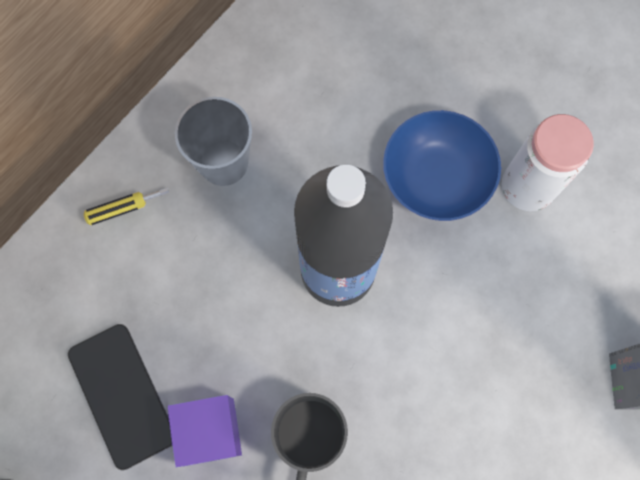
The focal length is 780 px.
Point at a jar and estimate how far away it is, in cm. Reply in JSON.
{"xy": [547, 162], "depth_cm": 79.2}
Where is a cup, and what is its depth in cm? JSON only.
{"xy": [215, 139], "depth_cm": 94.3}
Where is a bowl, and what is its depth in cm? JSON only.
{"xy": [442, 165], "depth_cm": 94.1}
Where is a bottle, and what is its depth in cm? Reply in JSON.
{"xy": [341, 233], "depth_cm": 65.2}
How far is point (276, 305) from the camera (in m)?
0.90
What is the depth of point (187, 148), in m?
0.89
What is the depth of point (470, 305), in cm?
90.1
